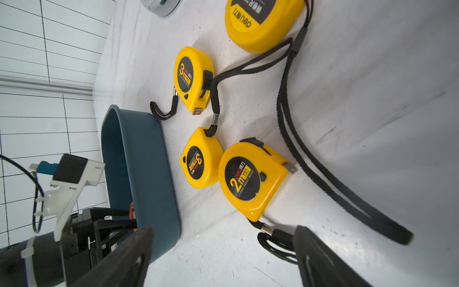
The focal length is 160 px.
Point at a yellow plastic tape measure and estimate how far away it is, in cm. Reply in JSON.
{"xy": [259, 21], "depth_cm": 11.2}
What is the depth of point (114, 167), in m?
0.344
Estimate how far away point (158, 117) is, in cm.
27.4
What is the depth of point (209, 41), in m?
0.186
